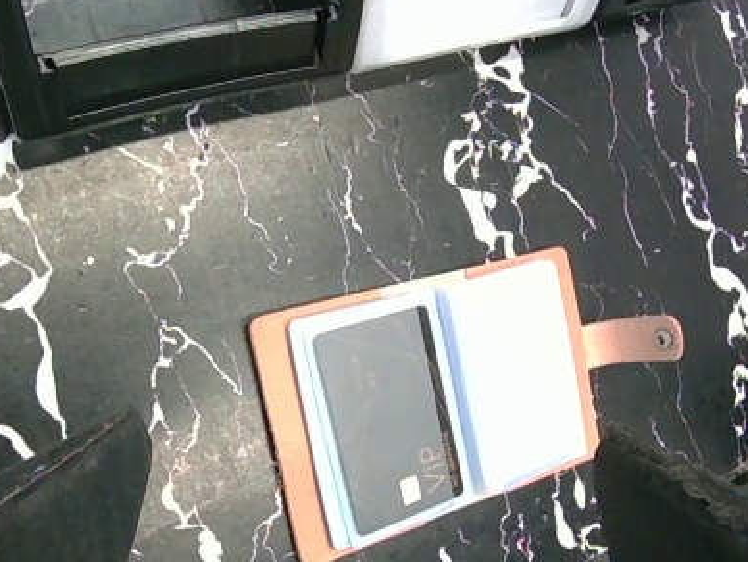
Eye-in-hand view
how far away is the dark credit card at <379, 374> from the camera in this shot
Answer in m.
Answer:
0.310 m
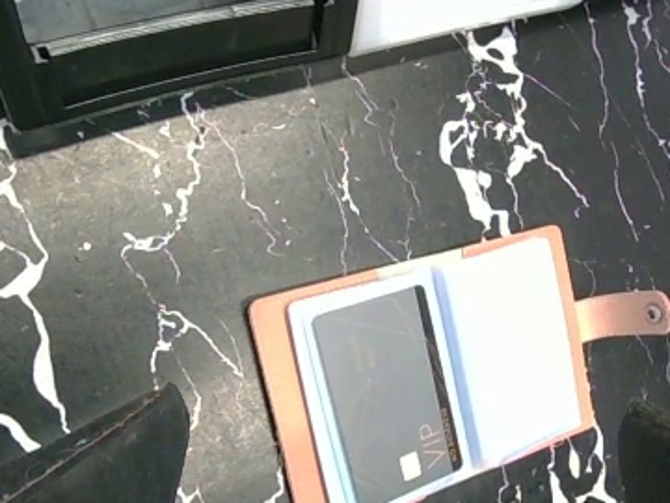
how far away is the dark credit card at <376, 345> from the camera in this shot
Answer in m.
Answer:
0.304 m
